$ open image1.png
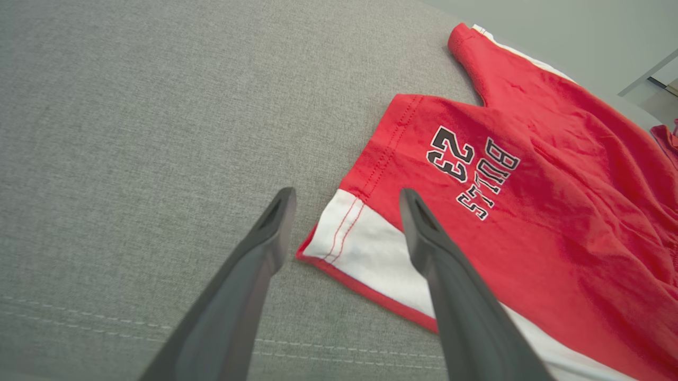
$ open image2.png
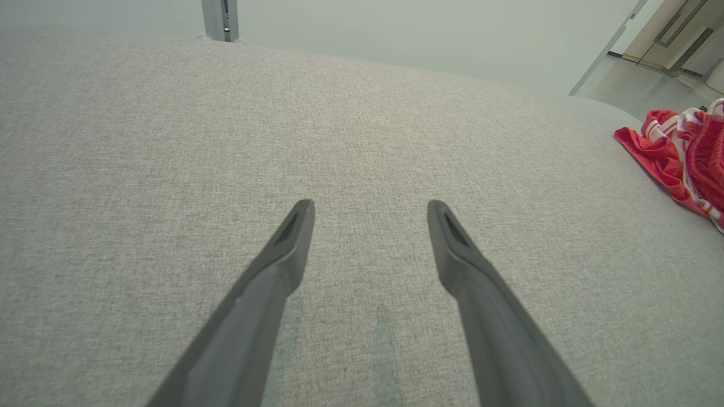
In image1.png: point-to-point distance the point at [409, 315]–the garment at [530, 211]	11.5 centimetres
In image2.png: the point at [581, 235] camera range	21.3 centimetres
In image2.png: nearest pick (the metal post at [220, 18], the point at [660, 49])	the metal post at [220, 18]
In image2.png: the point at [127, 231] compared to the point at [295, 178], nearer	the point at [127, 231]
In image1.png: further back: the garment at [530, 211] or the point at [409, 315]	the garment at [530, 211]
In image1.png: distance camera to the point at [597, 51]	64.9 centimetres
